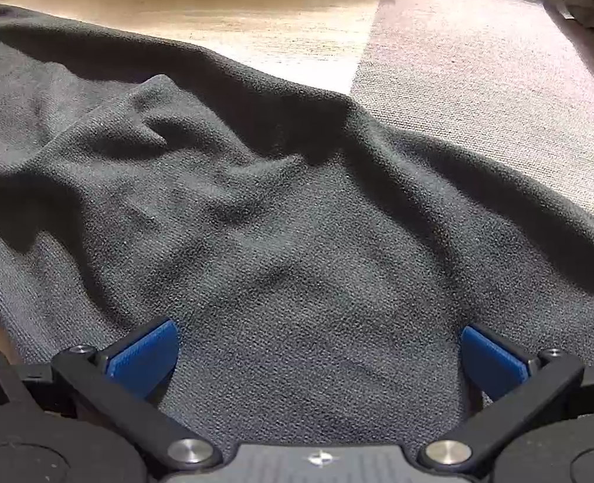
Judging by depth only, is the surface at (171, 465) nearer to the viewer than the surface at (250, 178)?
yes
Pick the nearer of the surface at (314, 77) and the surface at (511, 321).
the surface at (511, 321)
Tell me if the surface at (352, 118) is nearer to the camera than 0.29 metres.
yes
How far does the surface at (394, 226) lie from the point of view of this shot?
I'd say 0.168 metres.
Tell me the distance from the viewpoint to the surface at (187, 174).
About 0.185 metres.
